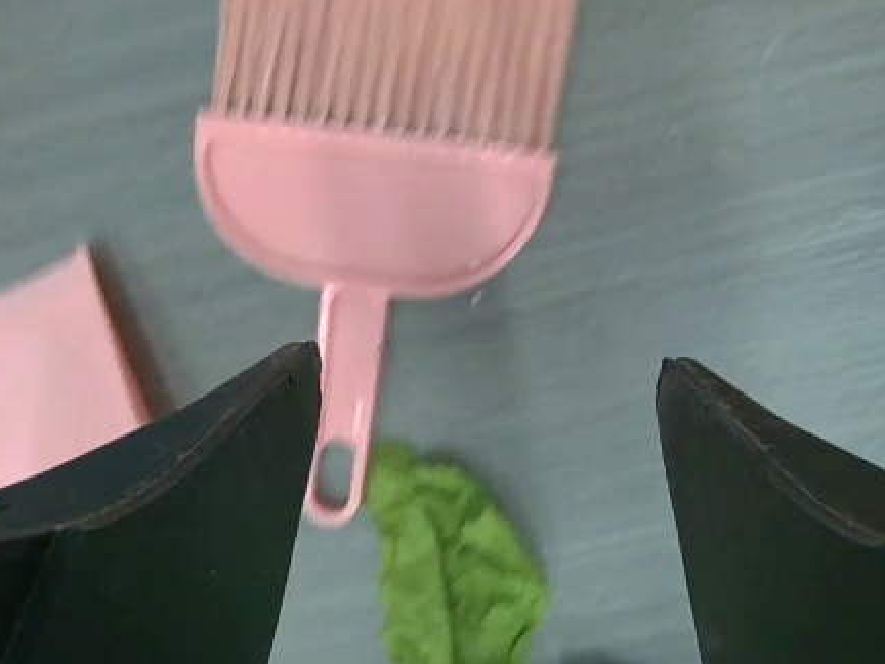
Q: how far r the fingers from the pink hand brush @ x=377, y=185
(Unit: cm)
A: roughly 13.4 cm
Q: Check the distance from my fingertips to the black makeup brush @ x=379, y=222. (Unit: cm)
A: no black makeup brush visible
